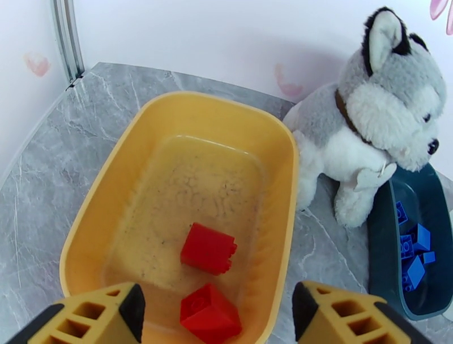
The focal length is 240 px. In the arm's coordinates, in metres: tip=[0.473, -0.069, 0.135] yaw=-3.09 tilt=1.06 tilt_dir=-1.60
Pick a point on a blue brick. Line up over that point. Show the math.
Blue brick: pixel (403, 219)
Going straight down, the gripper lands at: (206, 302)
Error right in the image ≈ 0.274 m
Error up in the image ≈ 0.079 m
Image right, in the arm's axes = (cos(yaw), sin(yaw)) = (cos(-3.09), sin(-3.09)) = (-0.999, -0.052)
Image up, in the arm's axes = (-sin(yaw), cos(yaw)) = (0.052, -0.999)
Move = error right × image right + error up × image up = 0.274 × (-0.999, -0.052) + 0.079 × (0.052, -0.999) = (-0.270, -0.093) m
New position = tip + move = (0.473, -0.069) + (-0.270, -0.093) = (0.203, -0.162) m
Distance to move = √((-0.270)² + (-0.093)²) = 0.286 m
Lined up before the move (within 0.02 m)? 0.286 ≥ 0.02, so no
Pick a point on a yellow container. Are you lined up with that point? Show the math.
Yellow container: pixel (213, 162)
Going straight down, the gripper lands at: (206, 302)
Error right in the image ≈ 0.009 m
Error up in the image ≈ 0.158 m
Image right, in the arm's axes = (cos(yaw), sin(yaw)) = (cos(-3.09), sin(-3.09)) = (-0.999, -0.052)
Image up, in the arm's axes = (-sin(yaw), cos(yaw)) = (0.052, -0.999)
Move = error right × image right + error up × image up = 0.009 × (-0.999, -0.052) + 0.158 × (0.052, -0.999) = (-0.001, -0.158) m
New position = tip + move = (0.473, -0.069) + (-0.001, -0.158) = (0.472, -0.227) m
Distance to move = √((-0.001)² + (-0.158)²) = 0.158 m
Lined up (within 0.02 m)? 0.158 ≥ 0.02, so no
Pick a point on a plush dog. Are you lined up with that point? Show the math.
Plush dog: pixel (367, 123)
Going straight down, the gripper lands at: (206, 302)
Error right in the image ≈ 0.112 m
Error up in the image ≈ 0.110 m
Image right, in the arm's axes = (cos(yaw), sin(yaw)) = (cos(-3.09), sin(-3.09)) = (-0.999, -0.052)
Image up, in the arm's axes = (-sin(yaw), cos(yaw)) = (0.052, -0.999)
Move = error right × image right + error up × image up = 0.112 × (-0.999, -0.052) + 0.110 × (0.052, -0.999) = (-0.106, -0.116) m
New position = tip + move = (0.473, -0.069) + (-0.106, -0.116) = (0.367, -0.185) m
Distance to move = √((-0.106)² + (-0.116)²) = 0.157 m
Lined up (within 0.02 m)? 0.157 ≥ 0.02, so no
